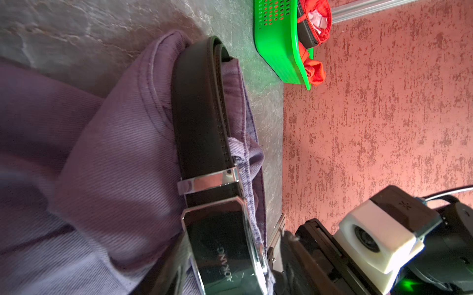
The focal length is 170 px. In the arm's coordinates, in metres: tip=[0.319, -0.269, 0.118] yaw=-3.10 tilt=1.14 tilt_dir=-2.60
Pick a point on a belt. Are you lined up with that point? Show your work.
Belt: pixel (229, 259)
Going straight down, the gripper lands at: (230, 238)
Gap right in the picture ≈ -0.002 m
Gap up in the picture ≈ -0.011 m
Picture right, in the arm's axes = (cos(yaw), sin(yaw)) = (cos(-3.10), sin(-3.10)) = (-0.999, -0.042)
Picture up, in the arm's axes = (-sin(yaw), cos(yaw)) = (0.042, -0.999)
Move = gap right × picture right + gap up × picture up = -0.002 × (-0.999, -0.042) + (-0.011) × (0.042, -0.999) = (0.002, 0.011) m
Goal = tip + move = (0.319, -0.269) + (0.002, 0.011) = (0.321, -0.258) m
Length of the move = √(0.002² + 0.011²) = 0.011 m
Lined up (within 0.02 m)? 0.011 < 0.02, so yes
